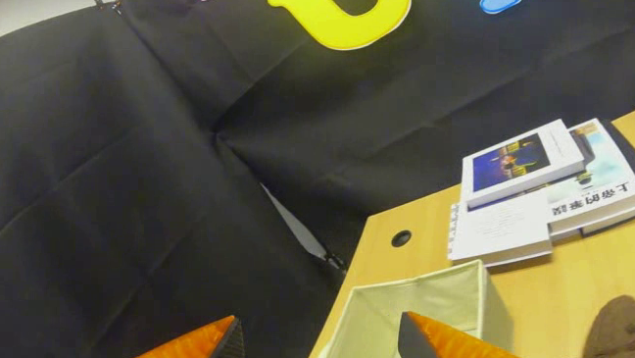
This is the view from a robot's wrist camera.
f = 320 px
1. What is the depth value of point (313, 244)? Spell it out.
One thousand one hundred fifty millimetres
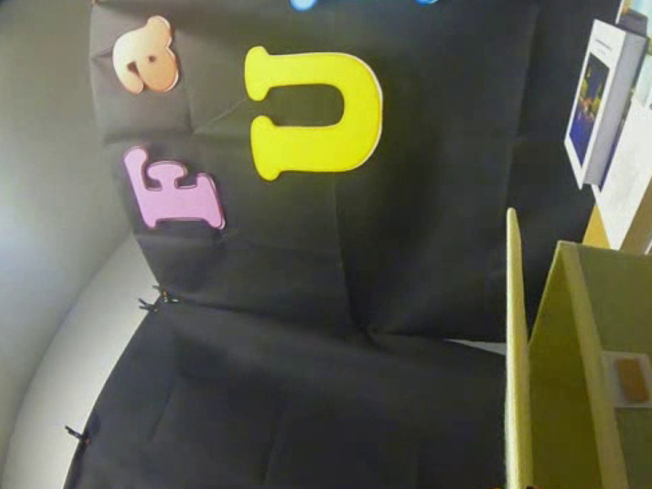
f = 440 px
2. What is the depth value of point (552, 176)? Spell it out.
Seven hundred sixty-four millimetres
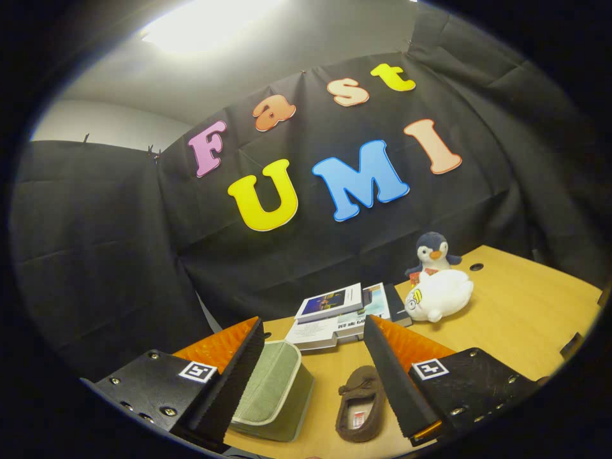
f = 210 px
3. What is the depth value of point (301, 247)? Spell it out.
Nine hundred twenty-three millimetres
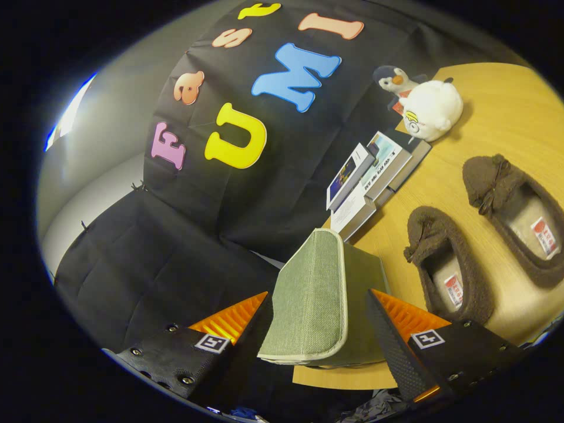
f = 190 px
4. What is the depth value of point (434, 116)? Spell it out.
Two hundred sixty-one millimetres
